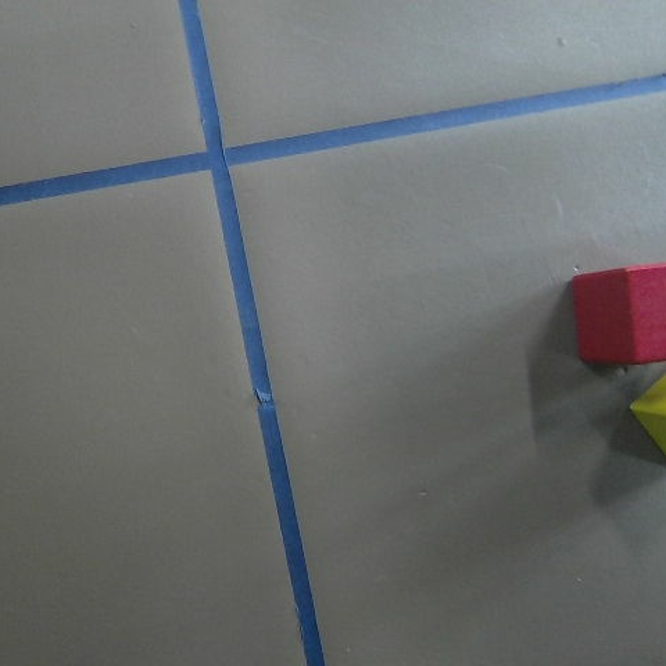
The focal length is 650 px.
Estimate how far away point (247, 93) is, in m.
0.353
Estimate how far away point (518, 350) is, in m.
0.365
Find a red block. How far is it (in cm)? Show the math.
Pixel: (640, 312)
Edge pixels: (638, 265), (647, 360)
Size in pixels = sqrt((647 - 638)^2 + (360 - 265)^2) = 95 px
Physical size: about 4.7 cm
Distance = focal length * physical size / size in pixels = 650 * 4.7 / 95 = 32.2 cm
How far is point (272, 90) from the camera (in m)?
0.354
